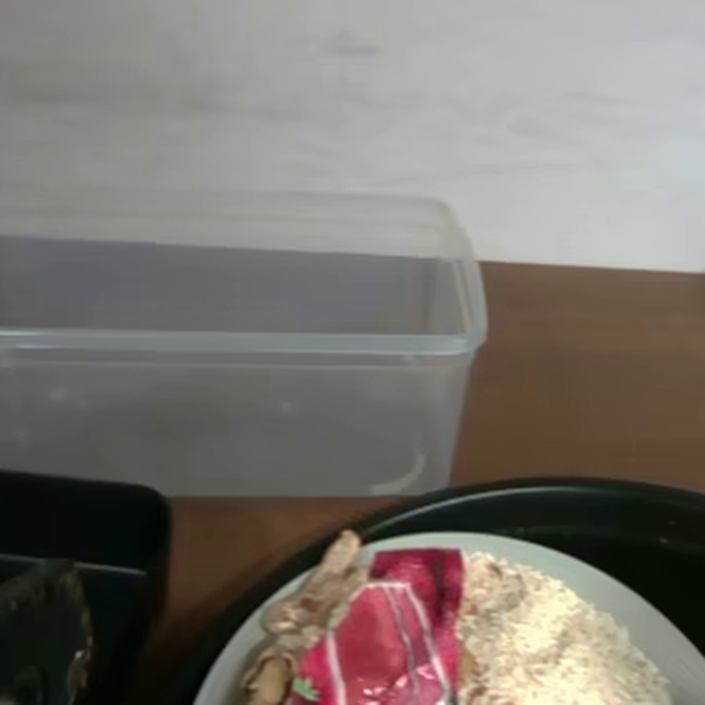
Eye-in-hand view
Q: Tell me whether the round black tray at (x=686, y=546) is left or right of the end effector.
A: Right.
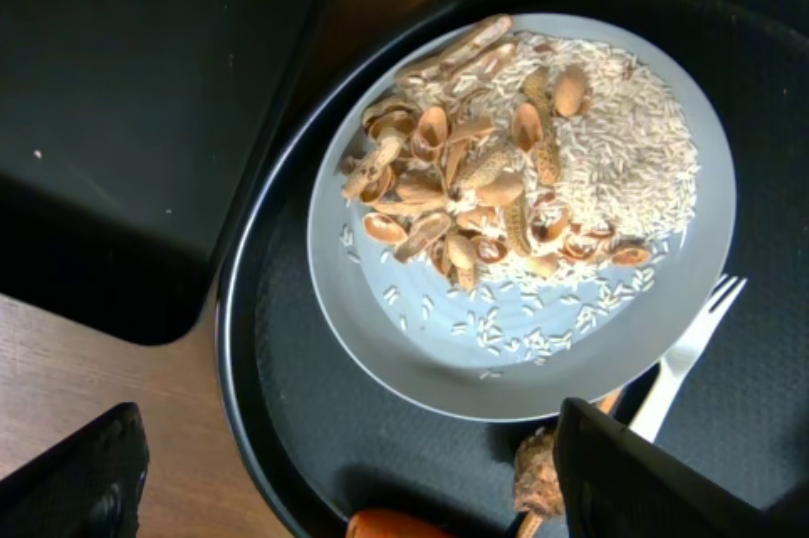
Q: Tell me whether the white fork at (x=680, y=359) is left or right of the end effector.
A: Right.
